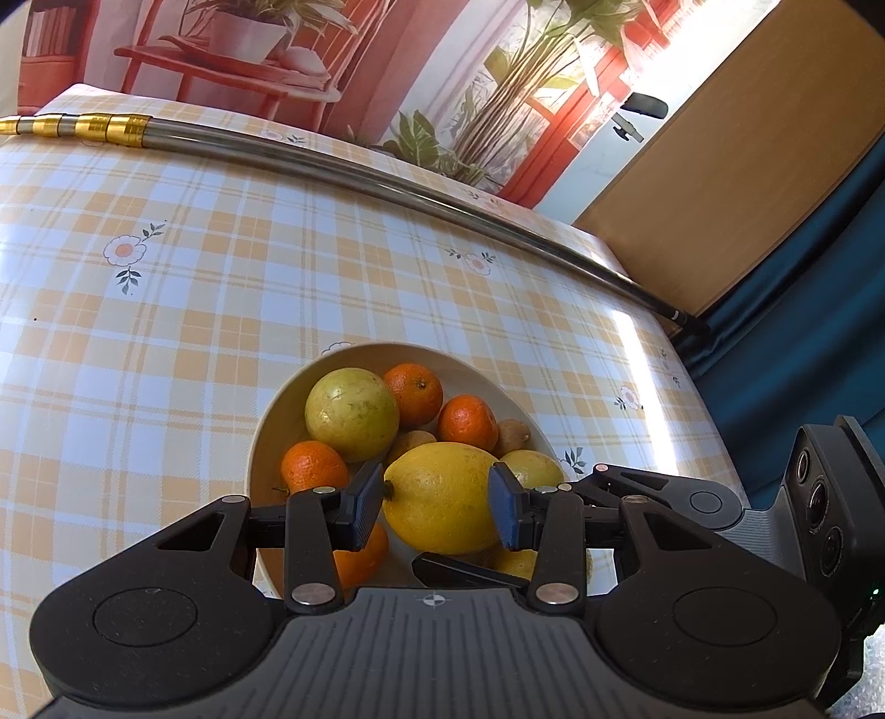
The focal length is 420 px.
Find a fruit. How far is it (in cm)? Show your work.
Location: (352, 413)
Edge pixels: (314, 385), (392, 440)
Size in the image = √((392 - 314)² + (440 - 385)²) = 95 px
Real size ≈ 4.7 cm
Depth = focal length × real size / size in the image = 420 × 4.7 / 95 = 20.8 cm
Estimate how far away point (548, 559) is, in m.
0.071
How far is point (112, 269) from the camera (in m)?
0.198
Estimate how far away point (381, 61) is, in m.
0.582
